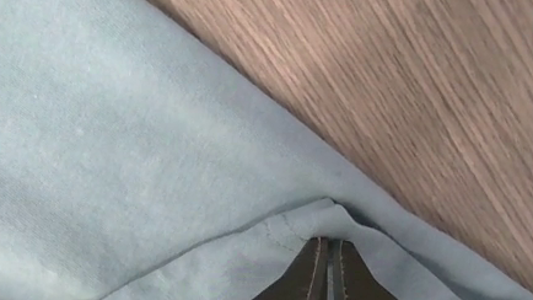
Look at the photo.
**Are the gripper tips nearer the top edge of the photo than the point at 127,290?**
Yes.

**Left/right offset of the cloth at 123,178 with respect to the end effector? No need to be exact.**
Maybe 7 centimeters left.

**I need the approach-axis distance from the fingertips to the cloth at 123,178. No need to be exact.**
The cloth at 123,178: 2 centimeters.

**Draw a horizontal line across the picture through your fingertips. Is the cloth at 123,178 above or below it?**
In the picture, the cloth at 123,178 is above the fingertips.

